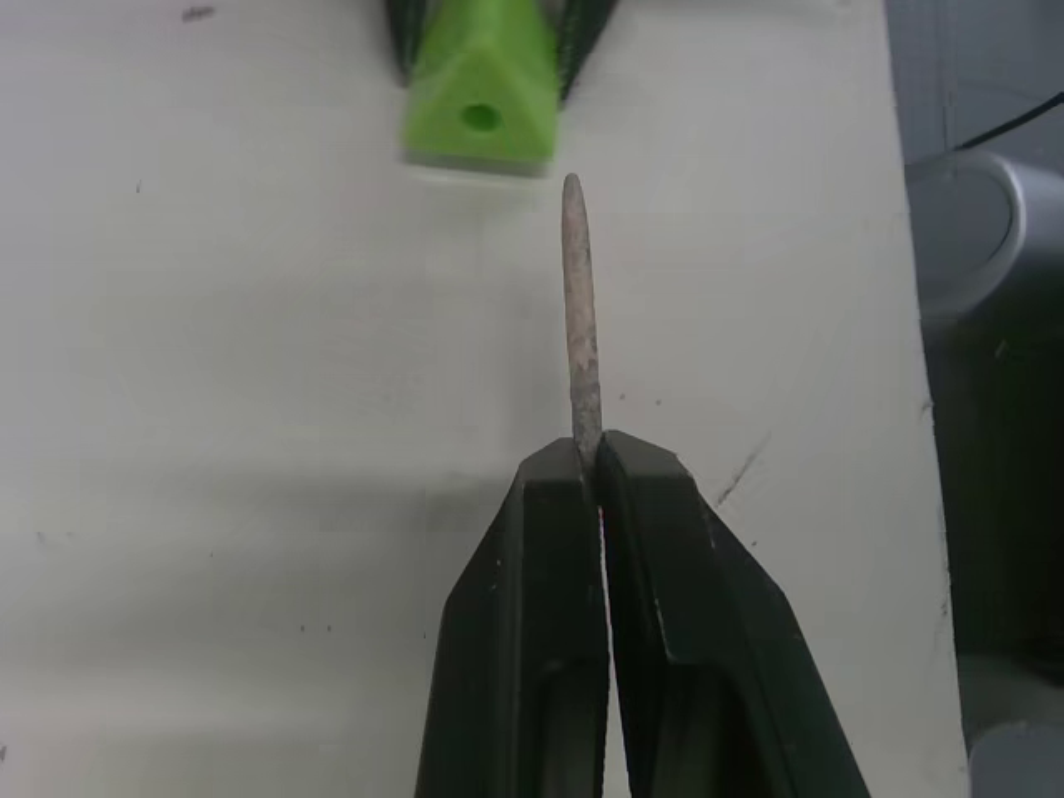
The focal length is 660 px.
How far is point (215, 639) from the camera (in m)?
0.111
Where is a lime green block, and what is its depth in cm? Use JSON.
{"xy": [486, 75], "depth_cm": 12.1}
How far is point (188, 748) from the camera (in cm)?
10.6
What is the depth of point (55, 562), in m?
0.113
